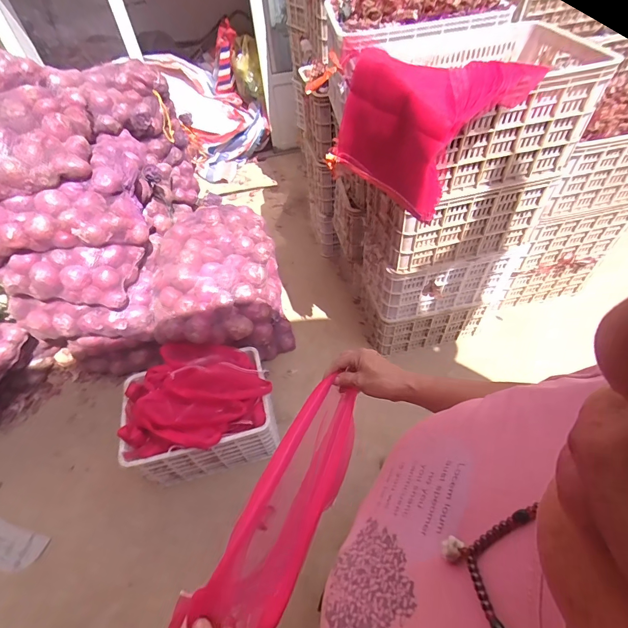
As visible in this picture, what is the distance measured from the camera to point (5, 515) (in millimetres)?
1402

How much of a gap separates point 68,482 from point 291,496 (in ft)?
2.96

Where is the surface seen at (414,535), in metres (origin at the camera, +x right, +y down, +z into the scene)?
(0.076, 0.168, 0.282)

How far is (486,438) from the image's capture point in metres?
0.29

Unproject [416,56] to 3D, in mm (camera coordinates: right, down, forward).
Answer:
(296, -742, 1075)

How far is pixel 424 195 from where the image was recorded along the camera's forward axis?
0.87 m

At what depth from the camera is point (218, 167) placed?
8.224ft

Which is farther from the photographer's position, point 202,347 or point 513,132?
point 202,347

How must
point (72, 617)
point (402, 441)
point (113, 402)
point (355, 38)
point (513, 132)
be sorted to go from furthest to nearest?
point (113, 402), point (72, 617), point (355, 38), point (513, 132), point (402, 441)

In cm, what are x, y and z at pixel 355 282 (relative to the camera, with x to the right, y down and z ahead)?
(19.7, -15.1, 177.1)

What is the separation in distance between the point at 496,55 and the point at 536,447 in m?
1.24

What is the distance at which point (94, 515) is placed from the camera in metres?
1.36

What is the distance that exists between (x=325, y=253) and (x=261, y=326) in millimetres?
744

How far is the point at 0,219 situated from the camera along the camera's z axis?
3.878 ft

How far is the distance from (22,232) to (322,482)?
1.26m

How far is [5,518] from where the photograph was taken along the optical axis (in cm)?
139.5

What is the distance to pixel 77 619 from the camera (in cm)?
116.2

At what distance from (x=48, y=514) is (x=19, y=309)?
772mm

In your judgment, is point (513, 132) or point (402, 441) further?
point (513, 132)

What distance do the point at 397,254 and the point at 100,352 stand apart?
127.9cm

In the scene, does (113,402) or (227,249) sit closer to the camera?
(227,249)

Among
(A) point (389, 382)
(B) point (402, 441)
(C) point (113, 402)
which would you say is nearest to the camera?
(B) point (402, 441)

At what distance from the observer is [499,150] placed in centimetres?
95.6
